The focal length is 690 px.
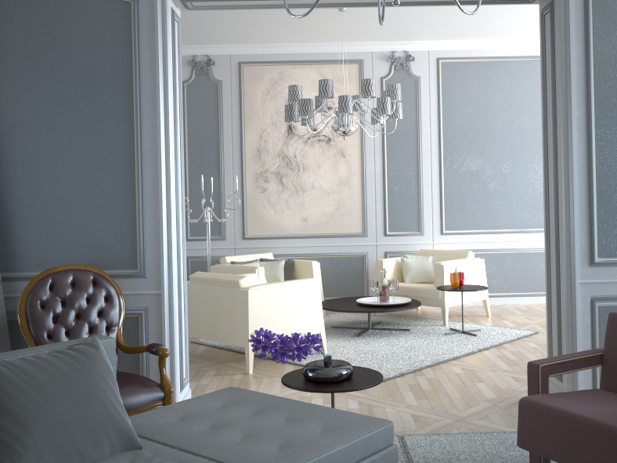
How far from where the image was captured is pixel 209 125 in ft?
23.6

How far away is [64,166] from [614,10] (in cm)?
293

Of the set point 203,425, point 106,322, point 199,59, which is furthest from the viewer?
point 199,59

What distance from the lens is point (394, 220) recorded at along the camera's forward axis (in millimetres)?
7190

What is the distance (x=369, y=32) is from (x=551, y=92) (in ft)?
10.9

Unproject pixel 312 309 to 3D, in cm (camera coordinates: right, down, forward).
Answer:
(3, 56, 499)

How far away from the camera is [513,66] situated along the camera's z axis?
7.11 m

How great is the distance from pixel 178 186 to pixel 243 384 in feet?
4.51

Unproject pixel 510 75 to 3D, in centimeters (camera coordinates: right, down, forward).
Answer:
(210, -162, 711)

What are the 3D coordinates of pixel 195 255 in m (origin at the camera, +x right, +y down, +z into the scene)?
(-1.17, 0.24, 7.24)

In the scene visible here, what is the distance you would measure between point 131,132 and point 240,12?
2702 millimetres

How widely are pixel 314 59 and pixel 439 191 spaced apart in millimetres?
1886

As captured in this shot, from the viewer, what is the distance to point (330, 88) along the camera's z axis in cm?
535

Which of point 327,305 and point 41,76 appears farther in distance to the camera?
point 327,305

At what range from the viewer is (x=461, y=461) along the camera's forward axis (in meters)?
2.90

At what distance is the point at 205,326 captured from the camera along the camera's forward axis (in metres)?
4.92

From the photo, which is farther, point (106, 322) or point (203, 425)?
point (106, 322)

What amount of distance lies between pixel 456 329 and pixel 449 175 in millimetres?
1993

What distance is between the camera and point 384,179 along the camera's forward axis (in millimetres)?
7163

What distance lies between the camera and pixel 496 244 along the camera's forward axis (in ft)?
23.6

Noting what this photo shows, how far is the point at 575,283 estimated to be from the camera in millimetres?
3542

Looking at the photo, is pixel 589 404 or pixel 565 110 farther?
pixel 565 110

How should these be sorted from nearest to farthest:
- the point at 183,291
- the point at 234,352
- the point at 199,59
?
the point at 183,291, the point at 234,352, the point at 199,59
